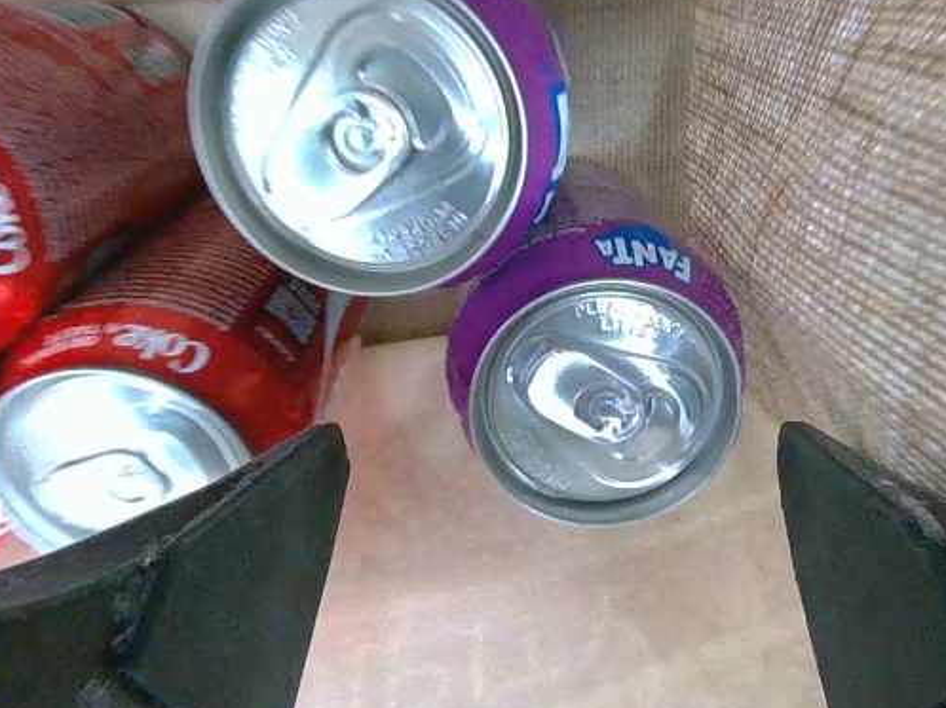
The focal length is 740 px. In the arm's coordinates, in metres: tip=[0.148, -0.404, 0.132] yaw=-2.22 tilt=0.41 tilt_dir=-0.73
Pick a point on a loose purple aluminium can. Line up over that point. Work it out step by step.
Loose purple aluminium can: at (606, 395)
Spot straight below the gripper: (558, 431)
Gap right in the image ≈ 0.009 m
Gap up in the image ≈ 0.013 m
Image right, in the arm's axes = (cos(yaw), sin(yaw)) = (cos(-2.22), sin(-2.22)) = (-0.605, -0.797)
Image up, in the arm's axes = (-sin(yaw), cos(yaw)) = (0.797, -0.605)
Move = gap right × image right + gap up × image up = 0.009 × (-0.605, -0.797) + 0.013 × (0.797, -0.605) = (0.005, -0.015) m
New position = tip + move = (0.148, -0.404) + (0.005, -0.015) = (0.153, -0.419) m
Length of the move = √(0.005² + (-0.015)²) = 0.016 m
Already lined up (within 0.02 m)? 0.016 < 0.02, so yes
